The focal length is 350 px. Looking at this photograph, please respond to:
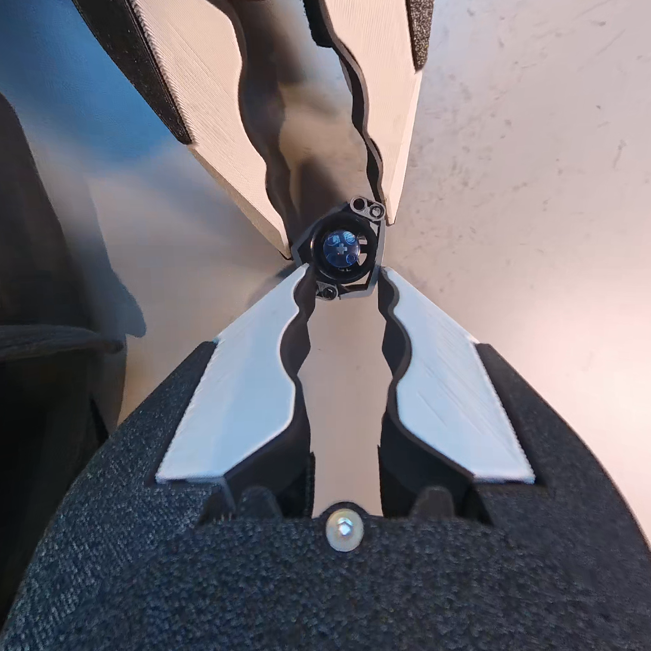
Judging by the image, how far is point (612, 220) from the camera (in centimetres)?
18.0

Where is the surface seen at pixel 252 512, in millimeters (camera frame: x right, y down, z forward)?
(-11, 30, 60)

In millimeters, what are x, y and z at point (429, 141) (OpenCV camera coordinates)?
(58, -100, 176)

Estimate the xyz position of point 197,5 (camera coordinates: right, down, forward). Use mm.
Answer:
(-34, -89, 93)

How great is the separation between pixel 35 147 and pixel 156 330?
10.6cm

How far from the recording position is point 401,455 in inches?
2.91

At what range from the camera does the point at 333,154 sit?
17.7 centimetres

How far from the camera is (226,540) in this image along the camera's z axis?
0.054 m

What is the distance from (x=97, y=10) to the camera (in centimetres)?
9.1

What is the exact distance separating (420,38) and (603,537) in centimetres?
13.6

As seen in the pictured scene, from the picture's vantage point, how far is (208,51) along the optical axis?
10.1 centimetres

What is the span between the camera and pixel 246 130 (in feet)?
0.391

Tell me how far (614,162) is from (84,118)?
0.281 meters

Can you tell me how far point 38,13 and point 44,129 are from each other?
0.055 m

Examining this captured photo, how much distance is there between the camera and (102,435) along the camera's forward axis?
18.5 centimetres

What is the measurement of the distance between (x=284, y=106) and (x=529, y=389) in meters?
0.174

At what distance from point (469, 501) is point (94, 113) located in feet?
0.736

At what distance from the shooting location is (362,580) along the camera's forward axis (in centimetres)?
4.8
